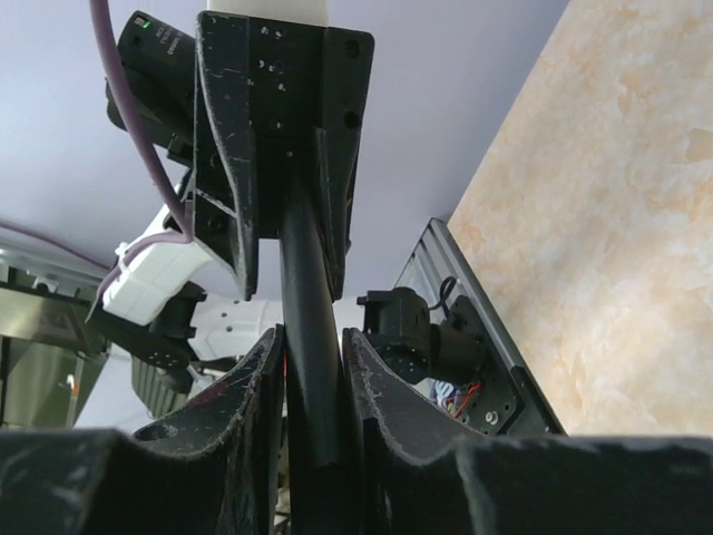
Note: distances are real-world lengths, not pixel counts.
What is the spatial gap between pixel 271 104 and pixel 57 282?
2.432 feet

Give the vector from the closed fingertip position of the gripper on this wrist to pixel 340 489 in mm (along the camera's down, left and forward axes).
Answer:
(22, -10, -55)

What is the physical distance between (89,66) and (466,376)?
0.635 metres

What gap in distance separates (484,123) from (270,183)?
1.969 feet

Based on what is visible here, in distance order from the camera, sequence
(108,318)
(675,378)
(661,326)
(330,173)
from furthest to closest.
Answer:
(108,318) > (661,326) > (675,378) > (330,173)

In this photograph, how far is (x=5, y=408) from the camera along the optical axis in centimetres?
382.3

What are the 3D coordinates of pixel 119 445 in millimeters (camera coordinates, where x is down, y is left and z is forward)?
(14, 19, 38)

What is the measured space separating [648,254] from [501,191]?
25.9 cm

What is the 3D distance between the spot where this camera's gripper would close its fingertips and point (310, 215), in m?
0.050

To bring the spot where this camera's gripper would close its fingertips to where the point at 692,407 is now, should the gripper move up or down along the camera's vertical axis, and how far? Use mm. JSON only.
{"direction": "down", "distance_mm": 72}

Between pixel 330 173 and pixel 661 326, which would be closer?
pixel 330 173

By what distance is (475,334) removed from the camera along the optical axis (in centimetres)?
57.6

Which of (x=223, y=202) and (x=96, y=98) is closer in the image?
(x=223, y=202)

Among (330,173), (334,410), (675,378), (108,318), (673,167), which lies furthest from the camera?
(108,318)

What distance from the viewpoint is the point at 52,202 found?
2.395ft

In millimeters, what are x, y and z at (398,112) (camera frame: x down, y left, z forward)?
(-231, -61, 722)

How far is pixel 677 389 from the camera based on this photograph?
34.4 centimetres

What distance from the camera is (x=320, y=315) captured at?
0.126 meters

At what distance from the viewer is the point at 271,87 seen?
0.218m

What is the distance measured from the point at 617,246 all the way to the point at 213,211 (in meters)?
0.361

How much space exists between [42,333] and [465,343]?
72.8 centimetres

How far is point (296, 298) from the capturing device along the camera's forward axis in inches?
5.21

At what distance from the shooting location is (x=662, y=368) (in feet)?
1.178

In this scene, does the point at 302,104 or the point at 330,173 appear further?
the point at 302,104

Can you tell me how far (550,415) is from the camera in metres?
0.451

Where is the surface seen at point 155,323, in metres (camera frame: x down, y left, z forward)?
(0.060, 0.215, 0.500)

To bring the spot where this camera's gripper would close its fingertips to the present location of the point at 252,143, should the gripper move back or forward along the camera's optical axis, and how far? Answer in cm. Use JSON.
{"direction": "forward", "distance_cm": 4.1}
